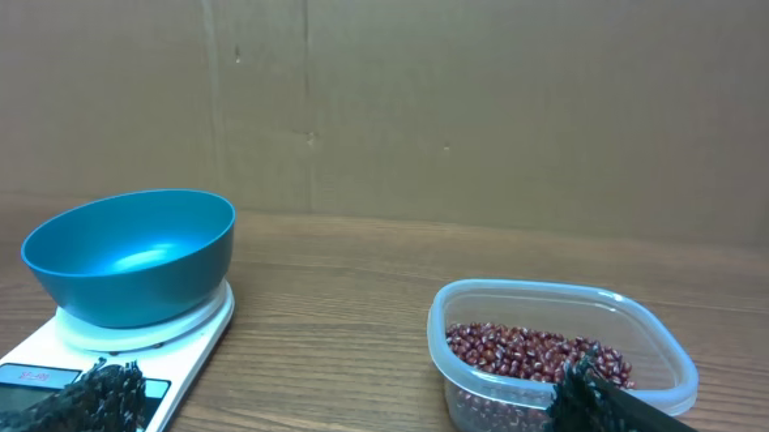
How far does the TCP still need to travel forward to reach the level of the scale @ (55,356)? 18.7 centimeters
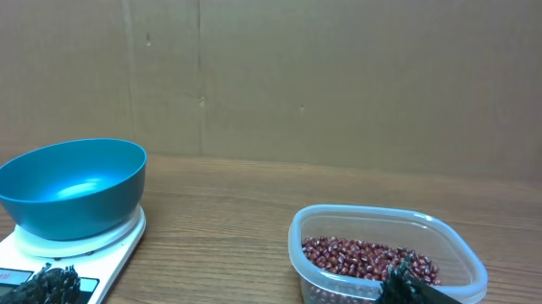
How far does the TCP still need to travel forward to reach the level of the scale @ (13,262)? 18.6 centimeters
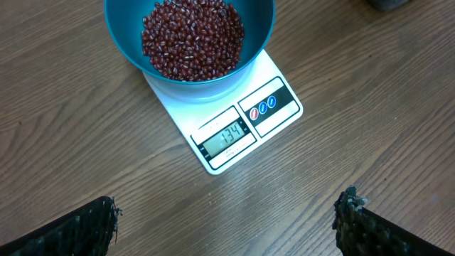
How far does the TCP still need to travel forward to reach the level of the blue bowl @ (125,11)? 20.3 centimeters
